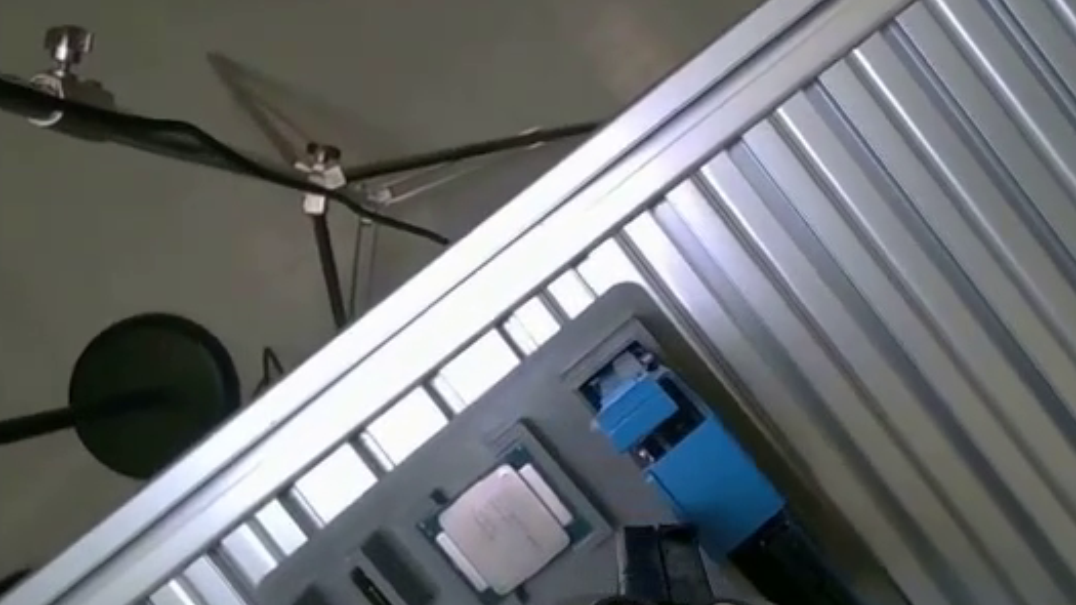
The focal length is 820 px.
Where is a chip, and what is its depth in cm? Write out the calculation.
Position in the image: (513, 521)
Opposite edges: (471, 486), (536, 573)
Apparent span = sqrt((536 - 471)**2 + (573 - 486)**2) = 109 px
Real span ~ 4.4 cm
Distance from the camera = focal length * real span / apparent span = 820 * 4.4 / 109 = 33.1 cm
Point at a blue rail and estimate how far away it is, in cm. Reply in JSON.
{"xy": [685, 458], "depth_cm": 18.2}
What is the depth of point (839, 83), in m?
0.341
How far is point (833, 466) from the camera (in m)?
0.339
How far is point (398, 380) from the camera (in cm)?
34.0
